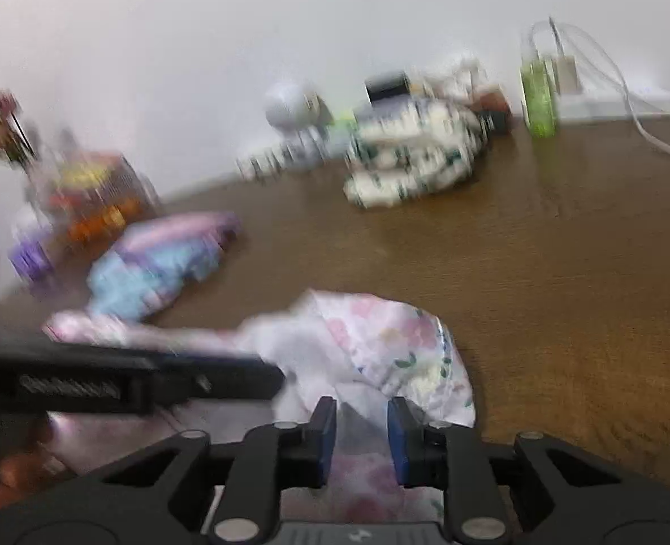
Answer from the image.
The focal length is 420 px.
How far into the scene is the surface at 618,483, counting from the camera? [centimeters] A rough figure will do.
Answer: 6 centimeters.
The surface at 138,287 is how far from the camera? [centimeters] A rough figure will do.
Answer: 41 centimeters.
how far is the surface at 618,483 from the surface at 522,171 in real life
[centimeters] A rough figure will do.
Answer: 38 centimeters.
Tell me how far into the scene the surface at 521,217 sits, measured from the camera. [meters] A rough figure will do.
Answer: 0.31 meters.
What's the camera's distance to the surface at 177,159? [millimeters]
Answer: 827 millimeters.
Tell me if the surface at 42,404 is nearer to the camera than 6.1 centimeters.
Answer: No.
